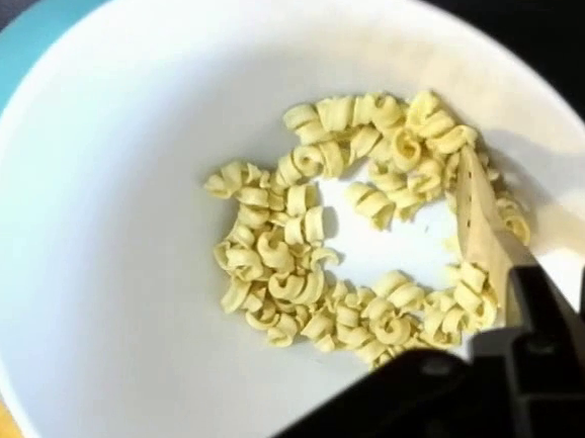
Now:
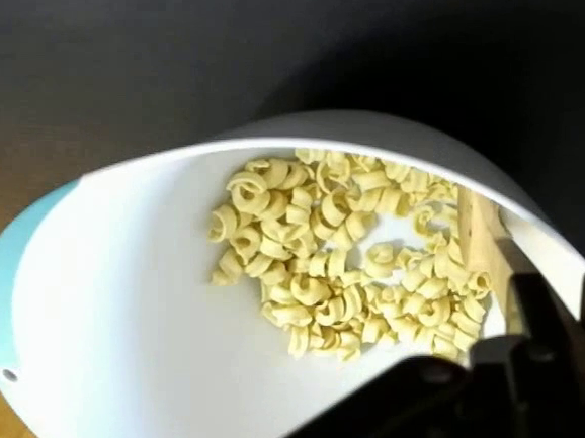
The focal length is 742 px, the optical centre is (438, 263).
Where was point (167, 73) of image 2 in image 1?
out of view
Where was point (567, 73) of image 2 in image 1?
out of view
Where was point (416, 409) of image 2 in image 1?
on the gripper
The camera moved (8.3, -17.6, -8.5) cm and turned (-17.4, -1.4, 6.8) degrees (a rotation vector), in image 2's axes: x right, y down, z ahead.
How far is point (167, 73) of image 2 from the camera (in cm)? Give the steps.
In image 1: out of view, so can't triangulate
Depth ≈ 44.2 cm
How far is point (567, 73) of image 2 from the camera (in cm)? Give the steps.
In image 1: out of view, so can't triangulate
Depth ≈ 42.0 cm
